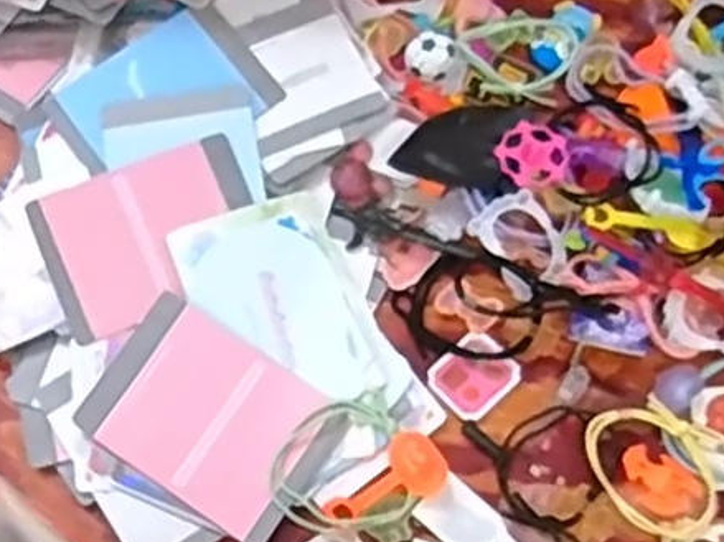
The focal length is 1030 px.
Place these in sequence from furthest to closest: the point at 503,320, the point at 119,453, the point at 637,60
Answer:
the point at 637,60 → the point at 503,320 → the point at 119,453

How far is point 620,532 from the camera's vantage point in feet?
1.314

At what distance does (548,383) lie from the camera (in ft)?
1.377

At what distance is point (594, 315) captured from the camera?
1.379 ft

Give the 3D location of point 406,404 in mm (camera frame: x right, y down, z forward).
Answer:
(17, 53, 408)

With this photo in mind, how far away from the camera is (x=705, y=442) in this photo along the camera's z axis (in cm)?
41.6

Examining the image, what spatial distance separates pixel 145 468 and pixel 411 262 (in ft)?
0.459

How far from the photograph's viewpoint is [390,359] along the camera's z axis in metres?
0.409

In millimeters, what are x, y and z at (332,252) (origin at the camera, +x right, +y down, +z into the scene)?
(-12, -7, 419)

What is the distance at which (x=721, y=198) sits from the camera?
1.441ft

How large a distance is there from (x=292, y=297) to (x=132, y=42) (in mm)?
140

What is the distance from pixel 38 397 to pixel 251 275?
0.097 m

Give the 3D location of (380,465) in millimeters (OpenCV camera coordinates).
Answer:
(7, 75, 396)

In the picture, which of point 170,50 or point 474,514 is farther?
point 170,50

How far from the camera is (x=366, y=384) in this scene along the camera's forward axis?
40.4cm

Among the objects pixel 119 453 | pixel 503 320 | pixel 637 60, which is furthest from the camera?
pixel 637 60

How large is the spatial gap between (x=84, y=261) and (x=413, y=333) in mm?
137

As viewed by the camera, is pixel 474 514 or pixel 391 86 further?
pixel 391 86

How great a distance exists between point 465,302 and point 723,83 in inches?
6.10

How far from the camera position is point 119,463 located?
38.6cm

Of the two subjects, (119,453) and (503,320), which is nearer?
(119,453)

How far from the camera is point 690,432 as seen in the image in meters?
0.415

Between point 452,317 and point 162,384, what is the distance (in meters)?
0.122
